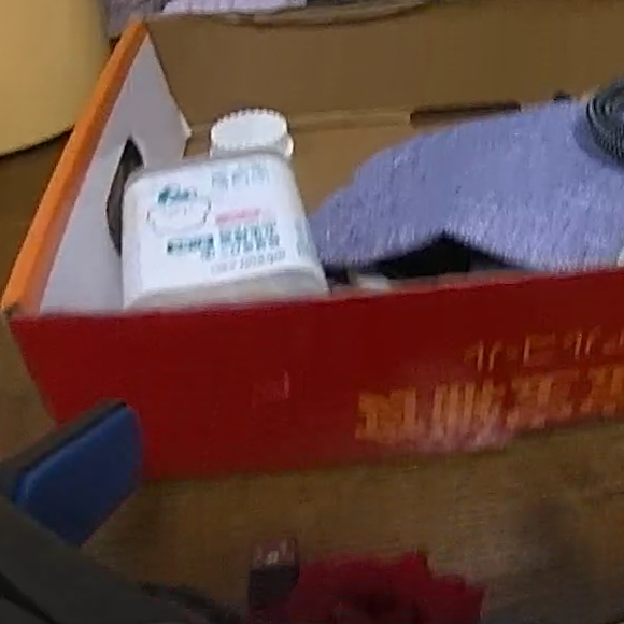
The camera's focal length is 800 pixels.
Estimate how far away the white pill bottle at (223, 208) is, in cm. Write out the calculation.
Actual size ≈ 6.2 cm
Edge pixels: (121, 221), (301, 199)
Apparent size = sqrt((301 - 121)^2 + (221 - 199)^2) = 181 px
Depth = focal length * actual size / apparent size = 800 * 6.2 / 181 = 27.4 cm
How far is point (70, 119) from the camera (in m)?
0.421
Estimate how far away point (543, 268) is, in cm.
23.4
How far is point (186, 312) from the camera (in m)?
0.185
